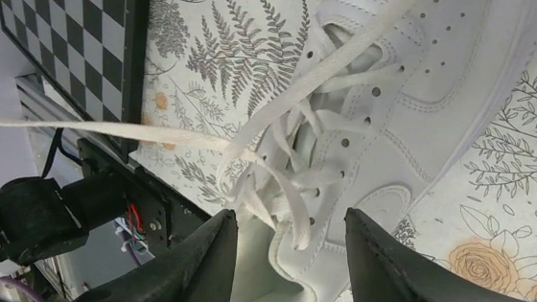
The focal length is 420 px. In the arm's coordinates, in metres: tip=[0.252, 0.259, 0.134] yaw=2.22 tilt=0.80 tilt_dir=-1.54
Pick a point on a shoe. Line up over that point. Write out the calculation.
Shoe: at (431, 14)
Spot straight below the gripper: (371, 161)
Error right in the image ≈ 0.014 m
Error up in the image ≈ 0.063 m
Image right, in the arm's axes = (cos(yaw), sin(yaw)) = (cos(2.22), sin(2.22)) = (-0.605, 0.797)
Image up, in the arm's axes = (-sin(yaw), cos(yaw)) = (-0.797, -0.605)
Move = error right × image right + error up × image up = 0.014 × (-0.605, 0.797) + 0.063 × (-0.797, -0.605) = (-0.059, -0.027) m
New position = tip + move = (0.252, 0.259) + (-0.059, -0.027) = (0.193, 0.232) m
Length of the move = √((-0.059)² + (-0.027)²) = 0.065 m
Lined up before moving (within 0.02 m)? 0.065 ≥ 0.02, so no
